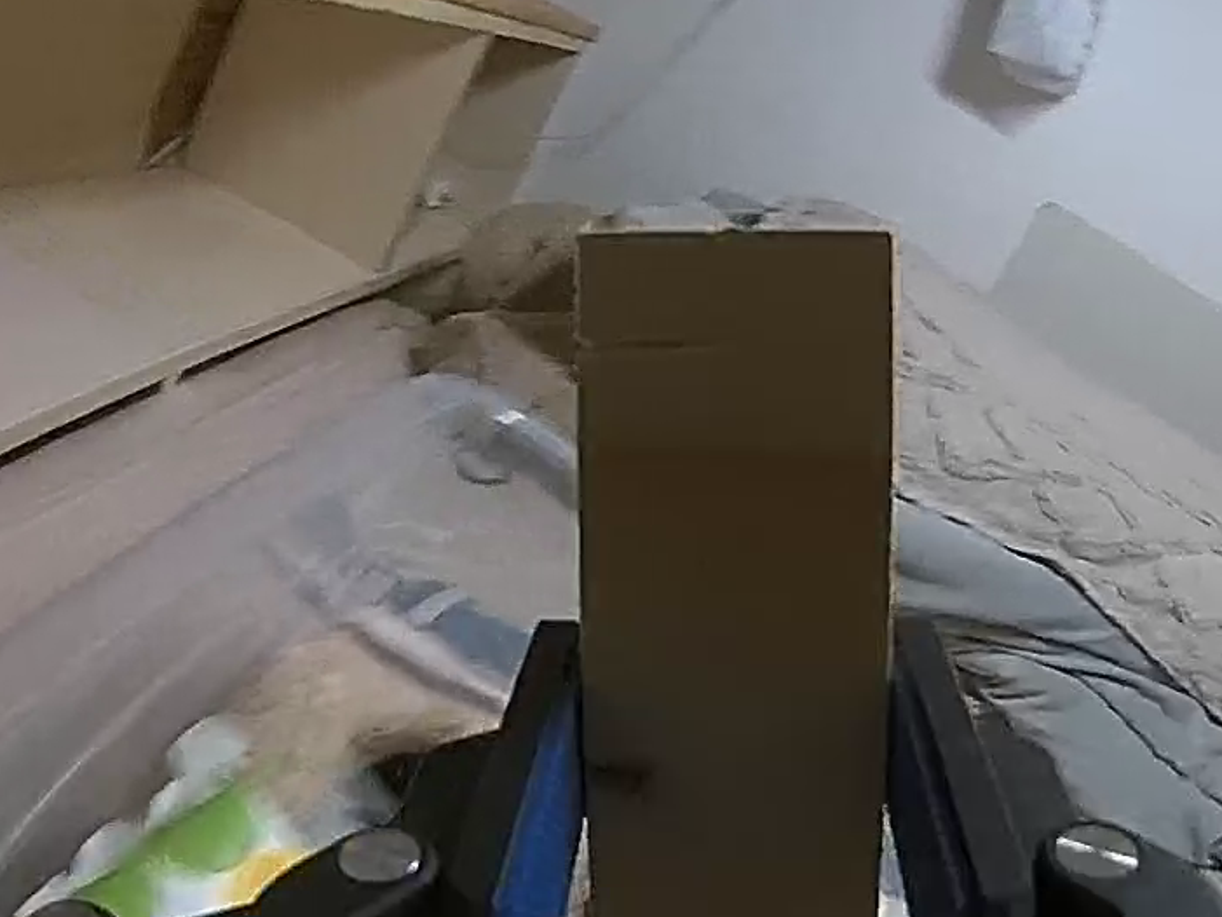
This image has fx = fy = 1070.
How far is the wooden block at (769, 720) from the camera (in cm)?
10.6
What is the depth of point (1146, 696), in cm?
83.4
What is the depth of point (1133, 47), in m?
1.175
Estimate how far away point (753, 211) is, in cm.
116.0
